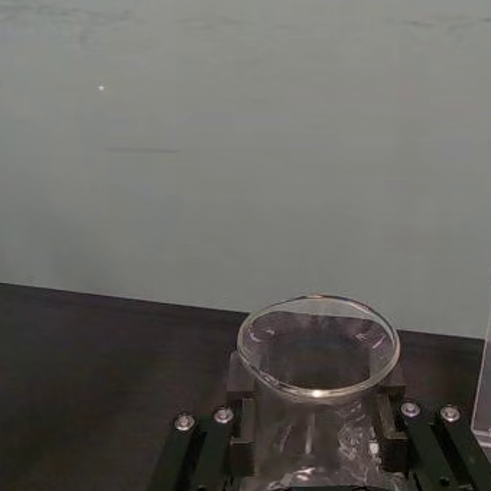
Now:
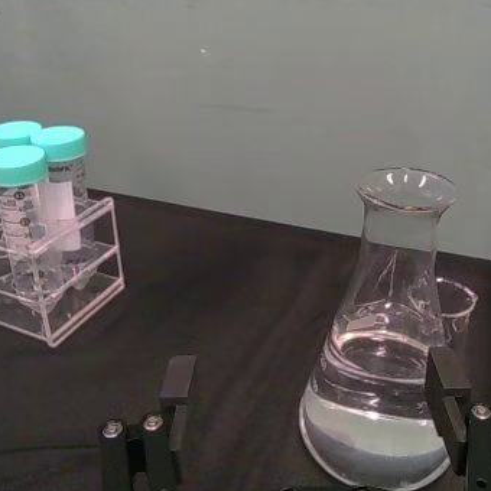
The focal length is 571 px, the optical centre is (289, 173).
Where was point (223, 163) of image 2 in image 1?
[135, 212]
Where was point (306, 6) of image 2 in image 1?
[213, 33]
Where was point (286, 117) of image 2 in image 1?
[202, 157]
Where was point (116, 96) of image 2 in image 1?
[5, 143]
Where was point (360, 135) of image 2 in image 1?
[285, 171]
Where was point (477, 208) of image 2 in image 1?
[418, 243]
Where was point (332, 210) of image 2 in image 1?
[262, 255]
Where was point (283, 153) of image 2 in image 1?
[202, 197]
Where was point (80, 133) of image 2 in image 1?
out of view
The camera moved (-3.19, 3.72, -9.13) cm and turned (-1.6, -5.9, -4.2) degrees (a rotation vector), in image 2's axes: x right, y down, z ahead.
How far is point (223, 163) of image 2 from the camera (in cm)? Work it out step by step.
In image 1: (135, 212)
Lens distortion: small
Corrected for the turn = (135, 212) rotated by (1.6, 5.9, 4.2) degrees = (195, 186)
Disparity in x = 195 − 223 = -28 px
Pixels from centre = 195 − 289 = -94 px
Depth = (focal length × move right − pixels from centre × move ahead) / disparity = (571 × (-3.19) − (-94) × (-9.13)) / (-28) = (-1821.49 − 858.22) / (-28) = -2679.71 / (-28) = 95.7 cm
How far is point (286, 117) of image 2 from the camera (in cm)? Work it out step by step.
In image 1: (202, 157)
Lens distortion: small
Corrected for the turn = (202, 157) rotated by (1.6, 5.9, 4.2) degrees = (263, 137)
Disparity in x = 263 − 286 = -23 px
Pixels from centre = 263 − 289 = -26 px
Depth = (focal length × move right − pixels from centre × move ahead) / disparity = (571 × (-3.19) − (-26) × (-9.13)) / (-23) = (-1821.49 − 237.38) / (-23) = -2058.87 / (-23) = 89.5 cm
